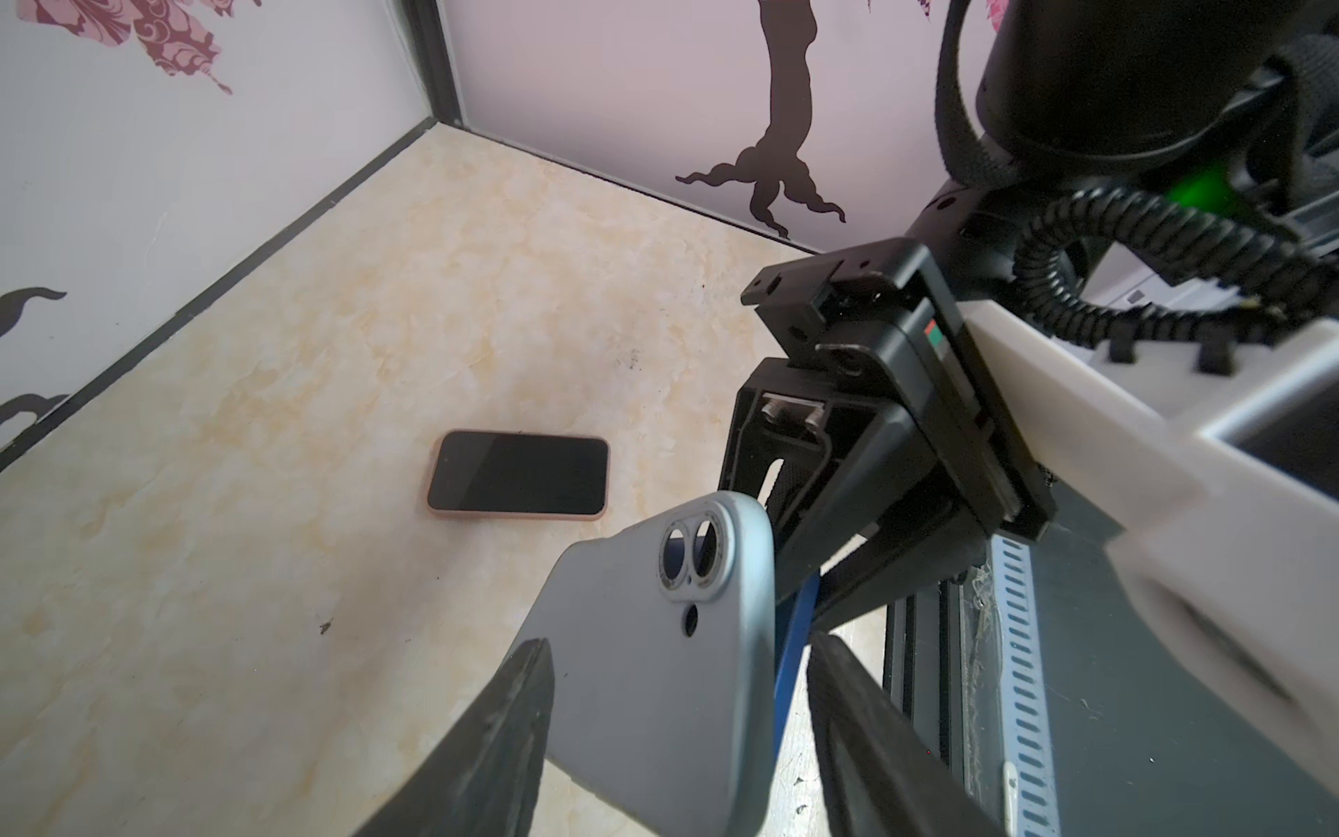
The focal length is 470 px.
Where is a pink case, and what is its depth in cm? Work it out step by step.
Pixel: (518, 473)
Edge pixels: (432, 470), (607, 479)
Span in the image = √((607 - 432)² + (479 - 470)²) = 175 px
Physical span ≈ 14.9 cm
Distance = focal length · physical span / span in the image = 470 · 14.9 / 175 = 40.0 cm
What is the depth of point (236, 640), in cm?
32.8
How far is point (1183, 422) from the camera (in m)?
0.08
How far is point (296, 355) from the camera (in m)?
0.45
